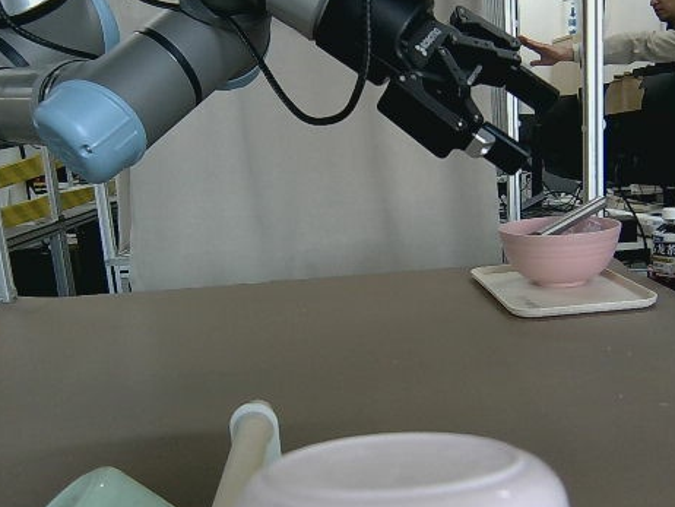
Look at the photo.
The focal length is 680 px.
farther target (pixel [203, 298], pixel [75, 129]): pixel [203, 298]
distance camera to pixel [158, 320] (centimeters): 112.7
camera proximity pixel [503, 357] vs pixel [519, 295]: pixel [503, 357]
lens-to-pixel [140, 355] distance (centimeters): 94.7
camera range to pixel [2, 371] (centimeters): 92.4
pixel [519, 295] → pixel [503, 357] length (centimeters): 27.5
